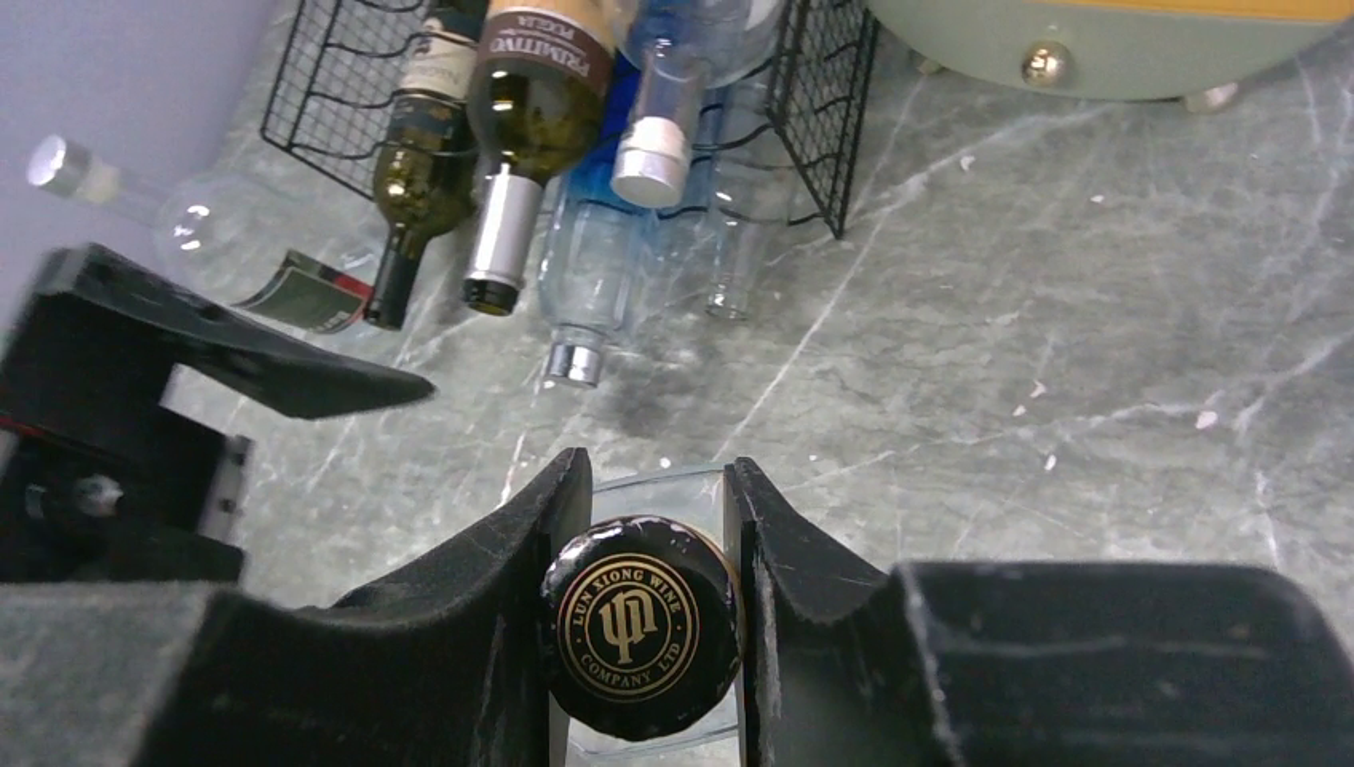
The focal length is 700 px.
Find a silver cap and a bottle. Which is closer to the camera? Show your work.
Silver cap: pixel (575, 360), depth ≈ 43.2 cm
Bottle: pixel (425, 160), depth ≈ 51.3 cm
Comparison: 43.2 < 51.3
Closer: silver cap
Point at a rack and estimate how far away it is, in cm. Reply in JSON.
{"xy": [345, 88], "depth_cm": 68.2}
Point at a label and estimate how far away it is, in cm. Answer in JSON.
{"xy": [312, 296], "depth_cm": 51.5}
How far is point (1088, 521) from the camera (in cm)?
35.8
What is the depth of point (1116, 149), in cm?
39.2
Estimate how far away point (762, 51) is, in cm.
34.8
